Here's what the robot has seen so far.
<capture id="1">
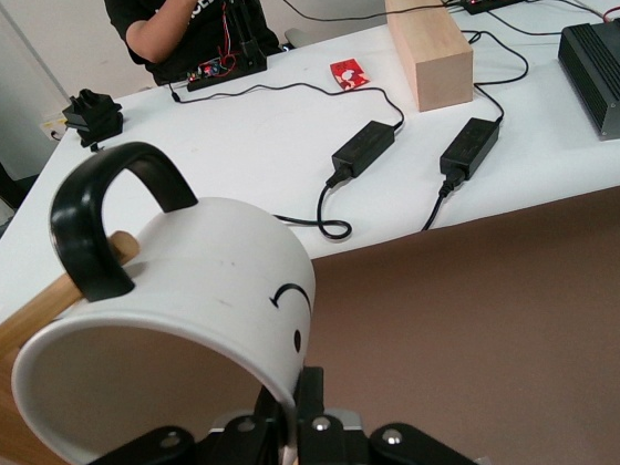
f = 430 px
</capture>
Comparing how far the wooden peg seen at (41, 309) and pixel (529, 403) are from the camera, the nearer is the wooden peg seen at (41, 309).
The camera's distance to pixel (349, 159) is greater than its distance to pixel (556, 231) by 0.152 m.
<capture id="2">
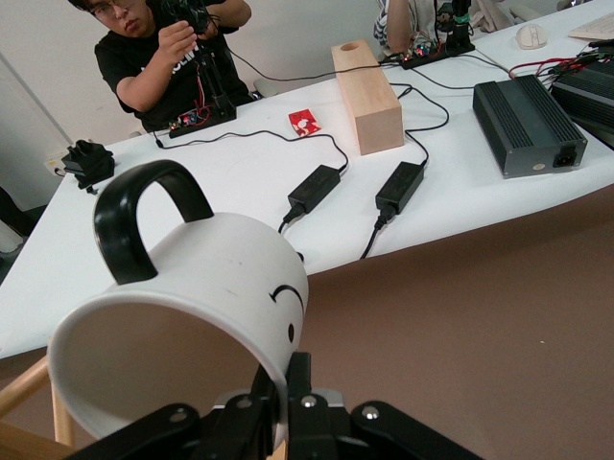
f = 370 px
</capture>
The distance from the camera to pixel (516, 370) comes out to 0.420 m.
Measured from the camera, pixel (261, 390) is 0.129 m away.
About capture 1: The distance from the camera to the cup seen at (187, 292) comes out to 0.126 m.
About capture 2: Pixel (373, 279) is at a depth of 0.551 m.
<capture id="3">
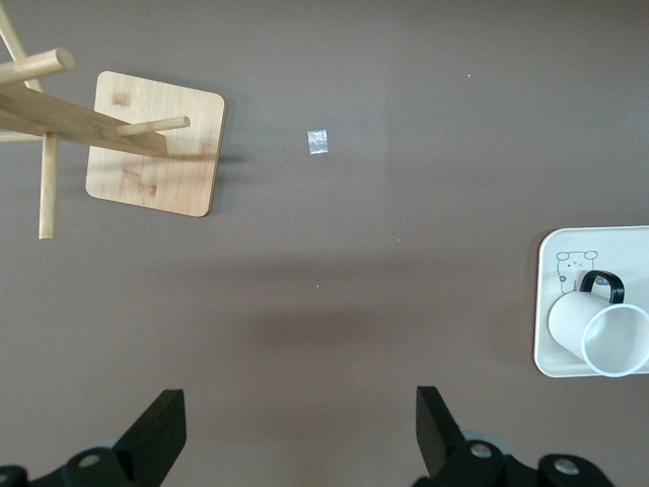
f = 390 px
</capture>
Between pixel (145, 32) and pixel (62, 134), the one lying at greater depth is pixel (145, 32).
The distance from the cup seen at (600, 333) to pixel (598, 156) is 0.254 m.
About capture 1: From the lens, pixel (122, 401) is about 0.172 m away.
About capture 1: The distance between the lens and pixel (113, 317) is 0.116 m.
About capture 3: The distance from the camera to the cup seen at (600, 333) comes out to 0.570 m.
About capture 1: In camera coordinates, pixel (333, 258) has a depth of 0.551 m.
